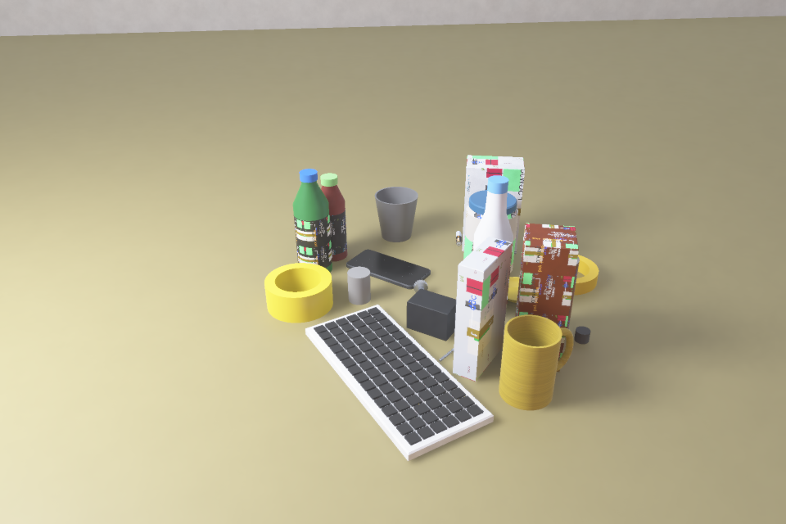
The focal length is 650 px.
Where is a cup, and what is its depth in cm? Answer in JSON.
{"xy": [396, 214], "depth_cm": 123.3}
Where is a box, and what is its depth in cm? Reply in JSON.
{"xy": [548, 273], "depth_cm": 85.4}
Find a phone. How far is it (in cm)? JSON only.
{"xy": [390, 268], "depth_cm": 116.8}
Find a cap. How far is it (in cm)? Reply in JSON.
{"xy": [582, 335], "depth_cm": 97.8}
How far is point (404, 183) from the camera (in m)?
1.52
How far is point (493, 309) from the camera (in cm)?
89.4
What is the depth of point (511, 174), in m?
1.15
